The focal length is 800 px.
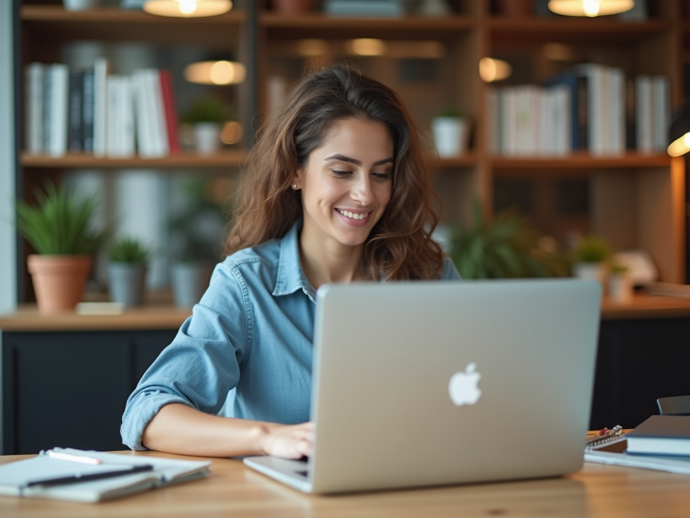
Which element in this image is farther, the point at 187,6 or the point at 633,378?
the point at 633,378

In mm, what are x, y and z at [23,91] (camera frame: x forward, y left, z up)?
(3012, 1213, 631)

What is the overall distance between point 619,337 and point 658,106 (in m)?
1.06

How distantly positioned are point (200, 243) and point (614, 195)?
1.90 meters

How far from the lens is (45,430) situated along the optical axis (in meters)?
2.75

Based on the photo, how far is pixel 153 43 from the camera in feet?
11.1

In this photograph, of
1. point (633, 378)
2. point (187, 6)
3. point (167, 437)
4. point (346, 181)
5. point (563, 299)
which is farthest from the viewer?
point (633, 378)

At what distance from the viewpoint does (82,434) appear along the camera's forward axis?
9.04ft

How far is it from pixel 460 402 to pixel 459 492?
14 cm

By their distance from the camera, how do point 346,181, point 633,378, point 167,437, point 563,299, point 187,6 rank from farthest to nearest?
1. point 633,378
2. point 187,6
3. point 346,181
4. point 167,437
5. point 563,299

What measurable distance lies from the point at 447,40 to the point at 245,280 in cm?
214

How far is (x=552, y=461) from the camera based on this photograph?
119cm

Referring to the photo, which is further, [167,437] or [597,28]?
[597,28]

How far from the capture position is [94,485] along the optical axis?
1.12 m

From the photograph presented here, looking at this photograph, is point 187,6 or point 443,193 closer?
point 187,6

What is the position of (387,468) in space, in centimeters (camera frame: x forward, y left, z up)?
(110, -6, -29)

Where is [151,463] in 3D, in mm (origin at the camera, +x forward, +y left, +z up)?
(1234, 298, -316)

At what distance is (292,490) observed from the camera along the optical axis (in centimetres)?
114

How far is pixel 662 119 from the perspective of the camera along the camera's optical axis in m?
3.38

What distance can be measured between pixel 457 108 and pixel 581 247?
0.79 metres

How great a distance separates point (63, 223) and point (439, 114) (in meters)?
1.58

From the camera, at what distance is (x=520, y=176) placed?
3637 mm

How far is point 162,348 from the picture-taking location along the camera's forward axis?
2.79m
